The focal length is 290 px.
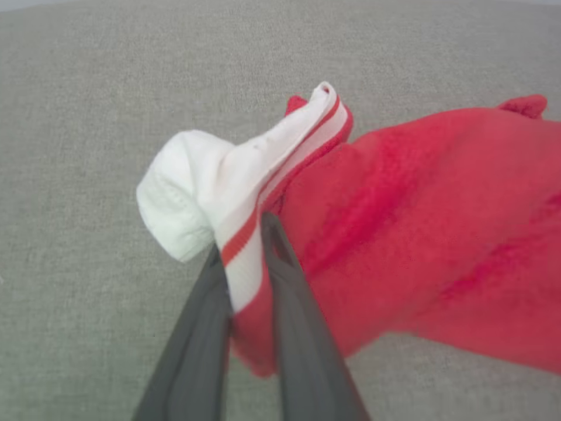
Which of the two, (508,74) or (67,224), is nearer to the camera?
(67,224)

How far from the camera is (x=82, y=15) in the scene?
0.24 m

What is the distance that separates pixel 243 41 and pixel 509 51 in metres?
0.23

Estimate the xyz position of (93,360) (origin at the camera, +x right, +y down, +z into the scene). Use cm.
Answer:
(-8.7, 7.0, 12.8)

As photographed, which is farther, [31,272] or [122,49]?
[122,49]

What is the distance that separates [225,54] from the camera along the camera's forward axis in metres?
0.22

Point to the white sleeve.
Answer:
[185, 187]

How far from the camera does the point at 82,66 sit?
0.20 meters

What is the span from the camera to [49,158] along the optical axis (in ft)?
0.55

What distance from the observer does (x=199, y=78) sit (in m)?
0.20

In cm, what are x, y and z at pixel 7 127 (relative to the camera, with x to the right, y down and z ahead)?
(-18.4, -5.6, 17.6)

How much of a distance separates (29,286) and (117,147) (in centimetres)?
9.0

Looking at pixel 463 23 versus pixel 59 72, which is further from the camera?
pixel 463 23

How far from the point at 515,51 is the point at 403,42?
102 mm

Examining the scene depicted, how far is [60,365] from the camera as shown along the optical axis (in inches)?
4.97

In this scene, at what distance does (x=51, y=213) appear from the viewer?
15.3 centimetres

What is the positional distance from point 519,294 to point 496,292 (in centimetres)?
1.1

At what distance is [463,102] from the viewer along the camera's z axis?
0.21 meters
